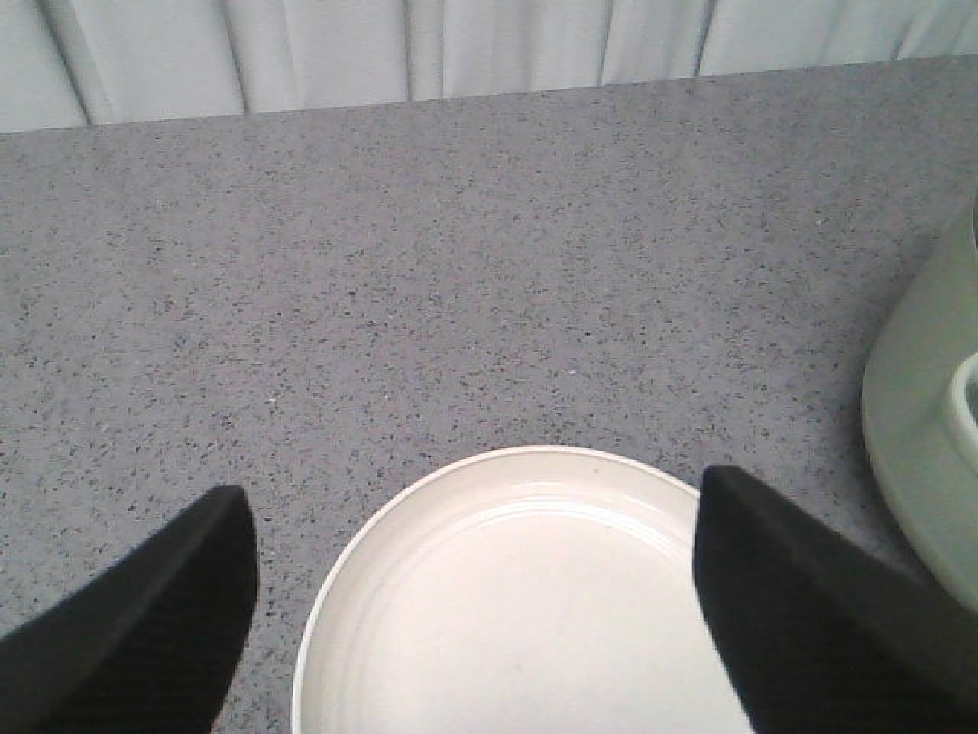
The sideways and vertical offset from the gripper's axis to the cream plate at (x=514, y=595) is 0.020 m right and 0.147 m down.
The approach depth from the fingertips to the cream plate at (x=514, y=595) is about 0.154 m.
